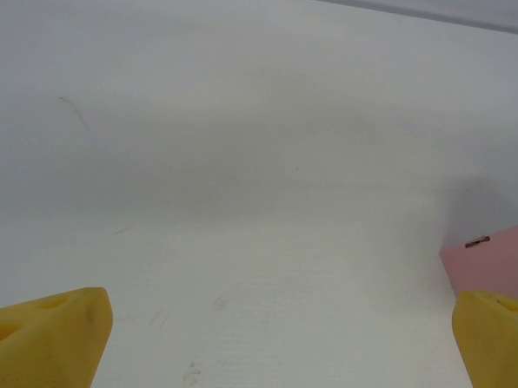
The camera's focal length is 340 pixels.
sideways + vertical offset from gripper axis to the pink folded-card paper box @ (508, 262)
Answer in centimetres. Right: 17.4 centimetres and down: 9.9 centimetres
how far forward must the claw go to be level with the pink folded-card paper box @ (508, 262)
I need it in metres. 0.138 metres
